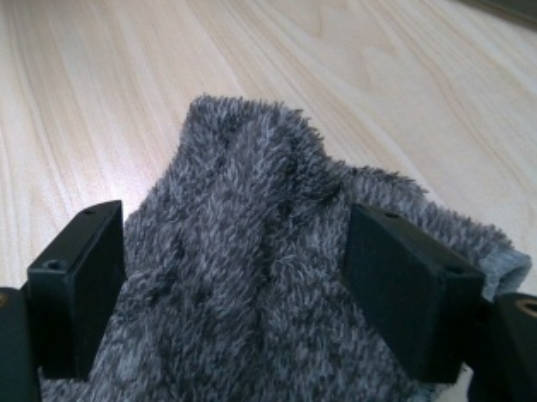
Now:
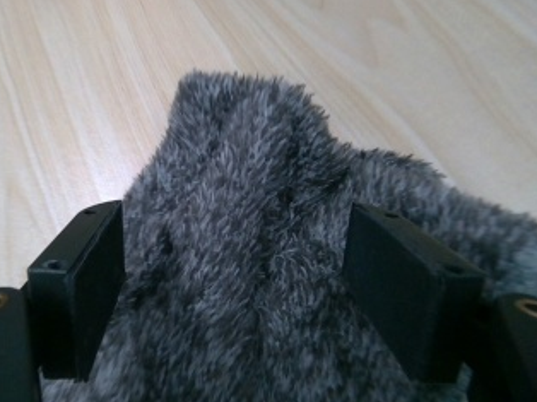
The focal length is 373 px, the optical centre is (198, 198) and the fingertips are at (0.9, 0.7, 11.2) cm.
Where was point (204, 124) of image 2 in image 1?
[212, 142]
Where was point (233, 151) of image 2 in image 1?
[238, 168]
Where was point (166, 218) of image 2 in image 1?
[179, 226]
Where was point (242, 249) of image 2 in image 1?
[246, 255]
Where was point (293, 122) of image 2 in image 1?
[292, 142]
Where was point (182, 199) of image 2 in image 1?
[192, 209]
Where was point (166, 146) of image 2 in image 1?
[178, 161]
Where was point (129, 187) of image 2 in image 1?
[144, 198]
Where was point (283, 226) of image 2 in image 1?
[282, 235]
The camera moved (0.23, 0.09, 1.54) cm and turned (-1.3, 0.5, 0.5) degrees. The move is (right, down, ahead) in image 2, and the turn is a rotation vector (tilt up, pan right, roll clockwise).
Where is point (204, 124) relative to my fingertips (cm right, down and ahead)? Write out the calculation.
Match in image 1: (212, 142)
Lens distortion: small
With the camera's turn undone = (212, 142) rotated by (1.3, -0.5, -0.5) degrees = (208, 133)
Parallax in y = 133 - 124 = 9 px, too small to triangulate
Depth by eye ≈ 13.2 cm
Right of the camera = (x - centre x) × depth / focal length = (204 - 198) × 13.2 / 373 = 0.2 cm
Down from the camera = (y - centre y) × depth / focal length = (124 - 198) × 13.2 / 373 = -2.6 cm
From the fingertips = (right, down, depth) - fingertips = (0.2, -2.6, 13.2) - (0.9, 0.7, 11.2) = (-0.7, -3.3, 2.0) cm
Is that point where the fingertips would close? no
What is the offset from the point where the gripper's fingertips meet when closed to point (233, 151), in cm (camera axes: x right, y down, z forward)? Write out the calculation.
Match in image 1: (238, 168)
Lens distortion: small
With the camera's turn undone = (238, 168) rotated by (1.3, -0.5, -0.5) degrees = (234, 159)
Parallax in y = 159 - 151 = 8 px, too small to triangulate
Depth by eye ≈ 11.8 cm
Right of the camera = (x - centre x) × depth / focal length = (233 - 198) × 11.8 / 373 = 1.1 cm
Down from the camera = (y - centre y) × depth / focal length = (151 - 198) × 11.8 / 373 = -1.5 cm
From the fingertips = (right, down, depth) - fingertips = (1.1, -1.5, 11.8) - (0.9, 0.7, 11.2) = (0.2, -2.2, 0.6) cm
Is that point where the fingertips would close? no
